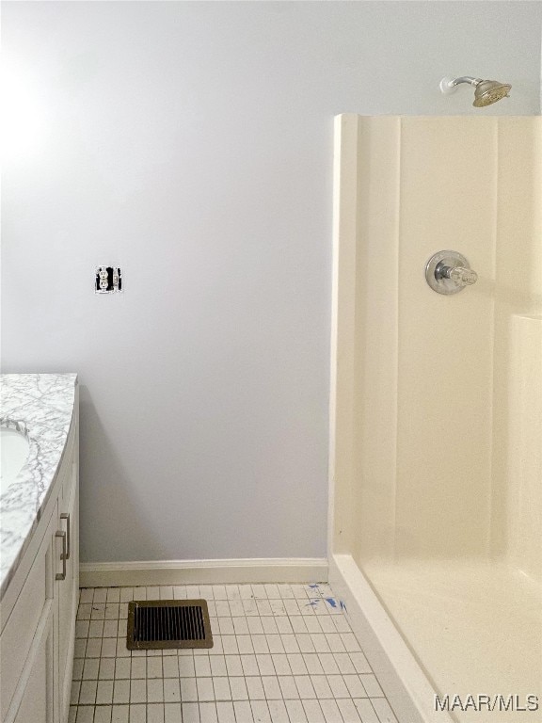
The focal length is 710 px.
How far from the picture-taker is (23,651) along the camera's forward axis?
110 centimetres

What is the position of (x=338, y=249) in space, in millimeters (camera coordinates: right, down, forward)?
(233, -387, 2471)

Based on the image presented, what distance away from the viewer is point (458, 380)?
253 cm

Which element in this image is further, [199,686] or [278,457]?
[278,457]

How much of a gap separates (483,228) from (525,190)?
20 centimetres

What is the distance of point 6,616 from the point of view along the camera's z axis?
0.93 m

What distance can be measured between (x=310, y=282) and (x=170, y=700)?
1402mm

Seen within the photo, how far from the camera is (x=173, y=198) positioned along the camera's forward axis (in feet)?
8.01

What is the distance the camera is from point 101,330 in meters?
2.46

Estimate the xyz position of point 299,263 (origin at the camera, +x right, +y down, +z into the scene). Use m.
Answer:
(0.10, -0.35, 2.52)

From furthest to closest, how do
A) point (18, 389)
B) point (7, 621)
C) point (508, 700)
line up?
point (18, 389) → point (508, 700) → point (7, 621)

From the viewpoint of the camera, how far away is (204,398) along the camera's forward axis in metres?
2.53

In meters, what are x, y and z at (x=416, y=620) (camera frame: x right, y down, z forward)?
(0.44, 0.78, 2.15)

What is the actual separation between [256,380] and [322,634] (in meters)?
0.87

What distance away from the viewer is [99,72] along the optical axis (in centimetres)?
237

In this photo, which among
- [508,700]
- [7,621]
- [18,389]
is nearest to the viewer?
[7,621]

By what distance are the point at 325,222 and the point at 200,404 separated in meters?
0.78

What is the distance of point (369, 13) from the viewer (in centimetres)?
244

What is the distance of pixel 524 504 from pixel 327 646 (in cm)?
86

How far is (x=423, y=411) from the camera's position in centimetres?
253

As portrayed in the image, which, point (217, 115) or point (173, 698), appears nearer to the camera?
point (173, 698)

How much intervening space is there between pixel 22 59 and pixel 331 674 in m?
2.14
